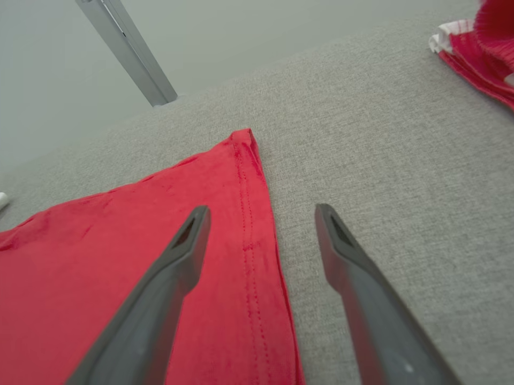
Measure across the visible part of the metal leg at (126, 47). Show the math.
Actual size ≈ 7.1 cm
Endpoints: (115, 56), (142, 37)
Size in pixels = √((142 − 115)² + (56 − 37)²) = 33 px
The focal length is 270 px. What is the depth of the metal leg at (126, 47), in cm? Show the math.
Distance = focal length × actual size / size in pixels = 270 × 7.1 / 33 = 58.1 cm
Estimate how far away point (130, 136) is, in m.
0.28
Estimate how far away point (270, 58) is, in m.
0.57
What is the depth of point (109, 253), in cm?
17.2
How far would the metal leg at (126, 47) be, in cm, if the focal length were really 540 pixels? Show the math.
Distance = focal length × actual size / size in pixels = 540 × 7.1 / 33 = 116.2 cm
